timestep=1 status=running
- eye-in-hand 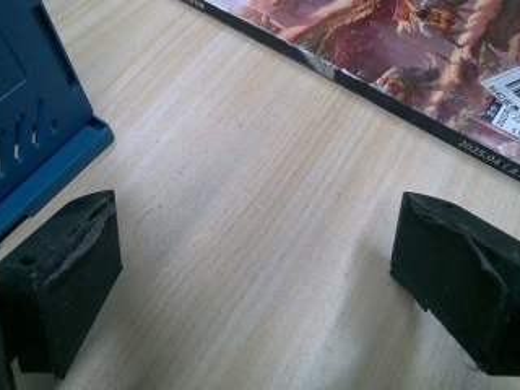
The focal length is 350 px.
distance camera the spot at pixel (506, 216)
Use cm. Close to 11.7 centimetres.
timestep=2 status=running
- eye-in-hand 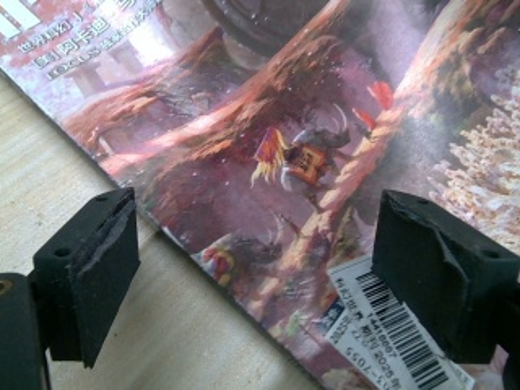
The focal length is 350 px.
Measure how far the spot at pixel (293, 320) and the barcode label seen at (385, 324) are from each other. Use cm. About 2.3 centimetres.
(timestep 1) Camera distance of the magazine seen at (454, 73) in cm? It's about 13.5 centimetres away.
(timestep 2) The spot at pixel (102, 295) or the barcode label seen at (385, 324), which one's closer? The spot at pixel (102, 295), by the look of it.
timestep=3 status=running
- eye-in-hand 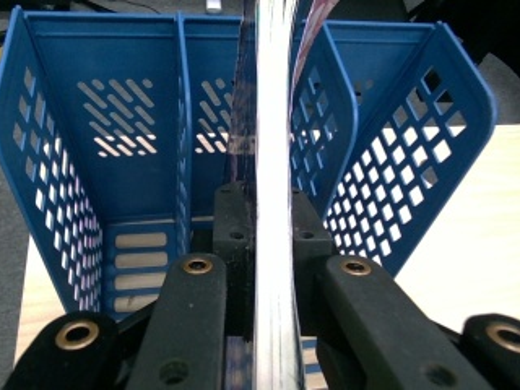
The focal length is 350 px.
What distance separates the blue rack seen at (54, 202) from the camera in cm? It's 21.3 centimetres away.
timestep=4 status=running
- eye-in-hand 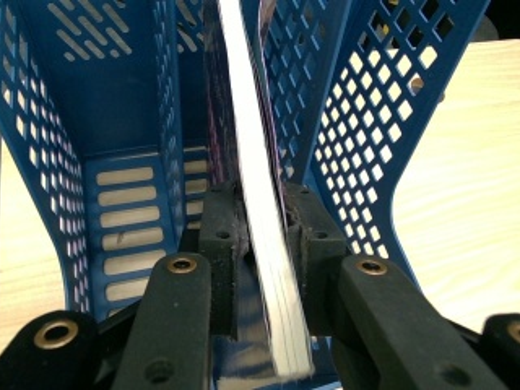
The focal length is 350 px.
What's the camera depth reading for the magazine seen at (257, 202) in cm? The camera is 8.9 centimetres from the magazine seen at (257, 202).
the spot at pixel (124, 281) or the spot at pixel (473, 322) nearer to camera It looks like the spot at pixel (124, 281) is nearer.
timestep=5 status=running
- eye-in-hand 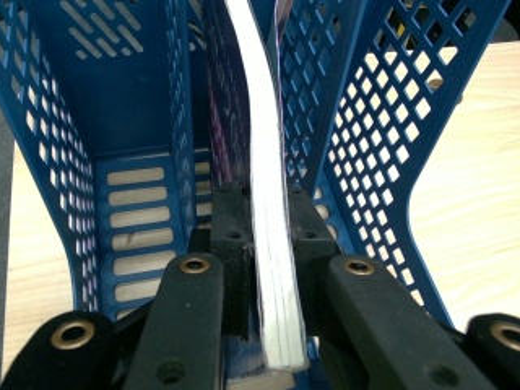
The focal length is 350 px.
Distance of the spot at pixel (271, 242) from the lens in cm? Close to 8.1 centimetres.
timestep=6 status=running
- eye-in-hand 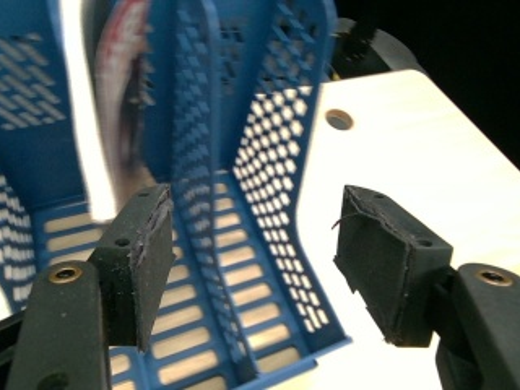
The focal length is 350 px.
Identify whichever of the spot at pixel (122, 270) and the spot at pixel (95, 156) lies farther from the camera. The spot at pixel (95, 156).
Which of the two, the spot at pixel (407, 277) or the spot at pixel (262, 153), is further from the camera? It's the spot at pixel (262, 153).
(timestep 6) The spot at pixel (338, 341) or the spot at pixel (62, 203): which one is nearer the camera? I'd say the spot at pixel (338, 341).
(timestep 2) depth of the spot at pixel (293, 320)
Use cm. Roughly 8.6 centimetres from the viewpoint.
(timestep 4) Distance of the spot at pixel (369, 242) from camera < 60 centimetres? Yes
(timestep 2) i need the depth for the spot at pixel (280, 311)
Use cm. 8.7 centimetres.
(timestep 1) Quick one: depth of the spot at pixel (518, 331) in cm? Around 6.5 centimetres.
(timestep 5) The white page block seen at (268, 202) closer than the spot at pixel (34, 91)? Yes
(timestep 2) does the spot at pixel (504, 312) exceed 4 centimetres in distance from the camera Yes
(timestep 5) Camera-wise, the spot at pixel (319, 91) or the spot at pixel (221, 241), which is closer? The spot at pixel (221, 241), by the look of it.
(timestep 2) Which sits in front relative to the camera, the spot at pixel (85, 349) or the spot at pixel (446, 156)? Closer: the spot at pixel (85, 349)
